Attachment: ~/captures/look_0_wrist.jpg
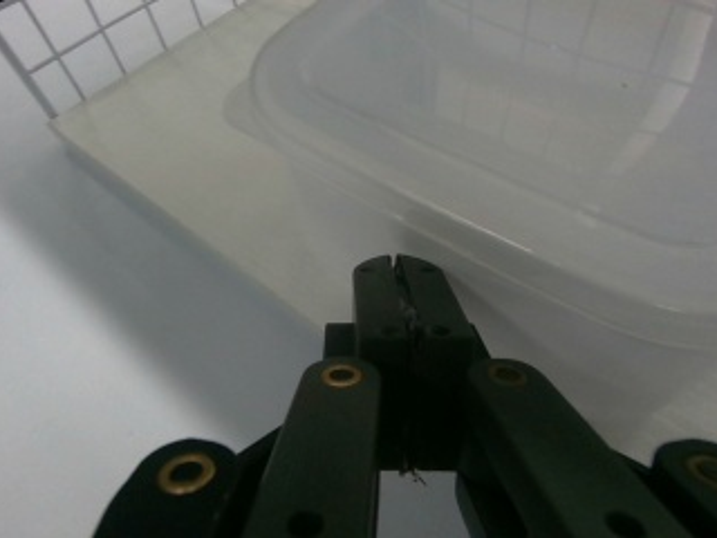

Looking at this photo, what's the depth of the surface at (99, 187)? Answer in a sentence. In this image, the depth of the surface at (99, 187) is roughly 21 cm.
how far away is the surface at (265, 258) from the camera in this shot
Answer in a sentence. The distance between the lens and the surface at (265, 258) is 17 cm.
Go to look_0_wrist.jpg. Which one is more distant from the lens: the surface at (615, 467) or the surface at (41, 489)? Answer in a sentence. From the camera's viewpoint, the farther of the surface at (615, 467) and the surface at (41, 489) is the surface at (41, 489).
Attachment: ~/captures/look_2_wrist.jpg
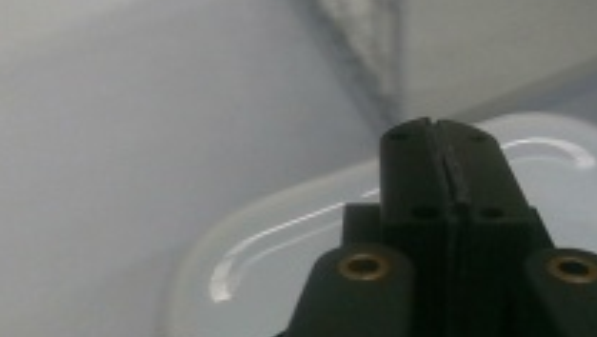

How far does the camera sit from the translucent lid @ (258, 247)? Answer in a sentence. The camera is separated from the translucent lid @ (258, 247) by 22 cm.
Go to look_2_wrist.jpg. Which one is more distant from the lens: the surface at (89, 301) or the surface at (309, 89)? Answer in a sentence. Between the surface at (89, 301) and the surface at (309, 89), the more distant from the lens is the surface at (309, 89).
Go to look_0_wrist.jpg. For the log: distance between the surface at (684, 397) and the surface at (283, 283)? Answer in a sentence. The distance separating the surface at (684, 397) and the surface at (283, 283) is roughly 11 cm.
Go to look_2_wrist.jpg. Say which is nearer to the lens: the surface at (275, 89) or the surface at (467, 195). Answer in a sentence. In the depth comparison of the surface at (275, 89) and the surface at (467, 195), the closer one is the surface at (467, 195).
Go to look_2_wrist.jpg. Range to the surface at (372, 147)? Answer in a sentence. Seen from the camera, the surface at (372, 147) lies at a depth of 24 cm.
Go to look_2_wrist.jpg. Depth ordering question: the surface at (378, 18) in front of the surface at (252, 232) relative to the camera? No.
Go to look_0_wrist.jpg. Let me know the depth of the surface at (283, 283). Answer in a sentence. Looking through the camera, the surface at (283, 283) is about 16 cm away.
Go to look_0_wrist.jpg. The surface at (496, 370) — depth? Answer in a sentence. The estimated depth of the surface at (496, 370) from the camera is 7 cm.
